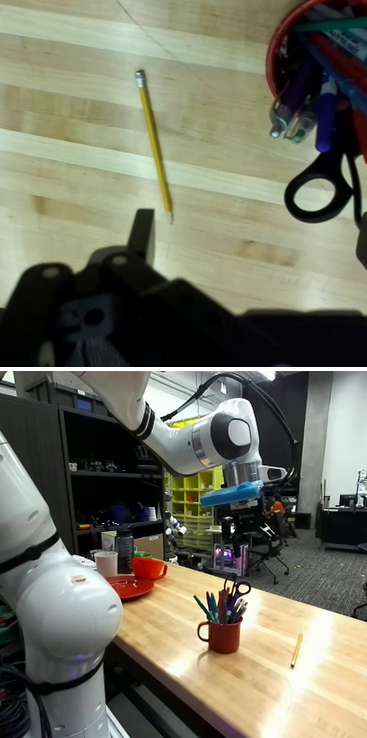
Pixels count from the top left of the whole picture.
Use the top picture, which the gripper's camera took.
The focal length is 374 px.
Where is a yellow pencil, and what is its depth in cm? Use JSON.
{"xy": [154, 145], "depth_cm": 40.4}
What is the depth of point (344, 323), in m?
0.09
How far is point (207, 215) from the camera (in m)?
0.44
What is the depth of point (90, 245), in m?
0.48
